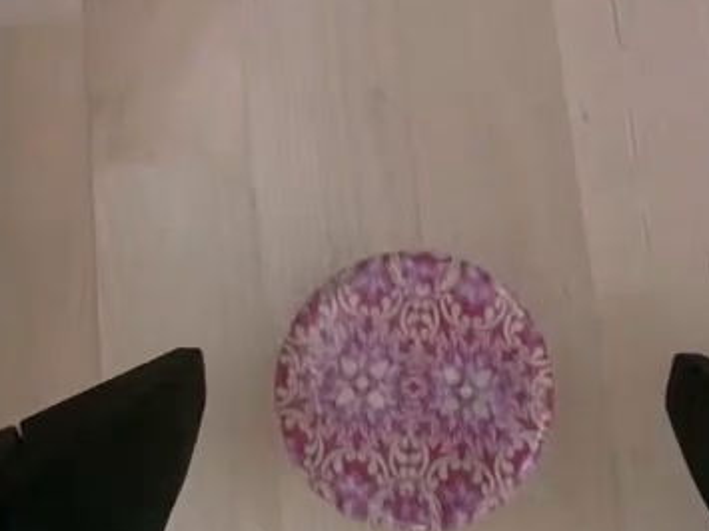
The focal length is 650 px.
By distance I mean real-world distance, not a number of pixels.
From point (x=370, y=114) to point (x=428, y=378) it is 8.5 cm.
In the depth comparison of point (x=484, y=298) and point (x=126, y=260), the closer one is point (x=484, y=298).
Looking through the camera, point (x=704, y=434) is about 9.5 cm away.
